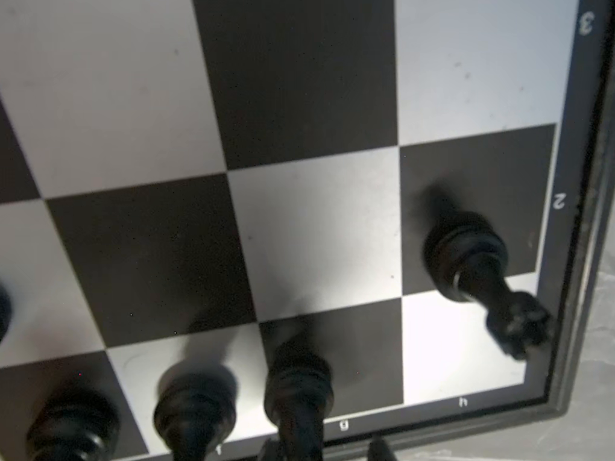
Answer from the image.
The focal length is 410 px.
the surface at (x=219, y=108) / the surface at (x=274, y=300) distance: 4.2 centimetres
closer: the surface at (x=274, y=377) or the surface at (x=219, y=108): the surface at (x=219, y=108)
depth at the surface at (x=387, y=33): 7.5 centimetres
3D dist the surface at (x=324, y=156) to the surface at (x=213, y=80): 2.5 centimetres
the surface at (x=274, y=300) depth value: 9.6 centimetres
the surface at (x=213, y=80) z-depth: 7.6 centimetres
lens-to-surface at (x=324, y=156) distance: 8.4 centimetres
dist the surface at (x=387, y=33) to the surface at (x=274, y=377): 7.8 centimetres
